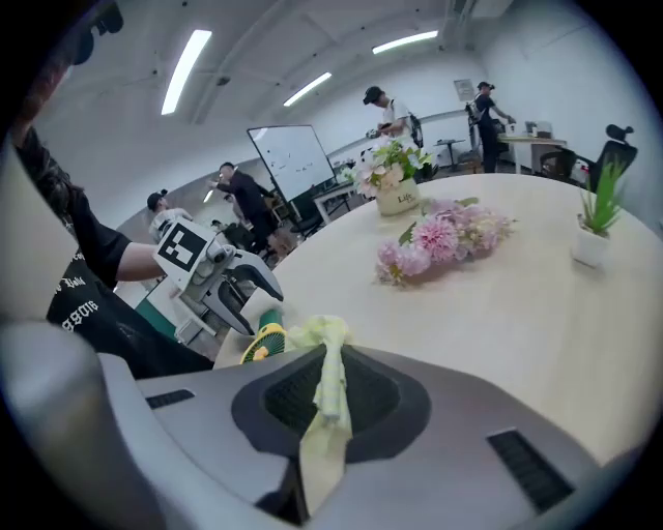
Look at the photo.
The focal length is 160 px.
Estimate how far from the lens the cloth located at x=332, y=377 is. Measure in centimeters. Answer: 9
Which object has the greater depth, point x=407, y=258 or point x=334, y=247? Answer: point x=334, y=247
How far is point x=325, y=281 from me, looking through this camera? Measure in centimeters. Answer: 30
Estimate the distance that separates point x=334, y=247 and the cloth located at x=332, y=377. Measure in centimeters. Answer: 34
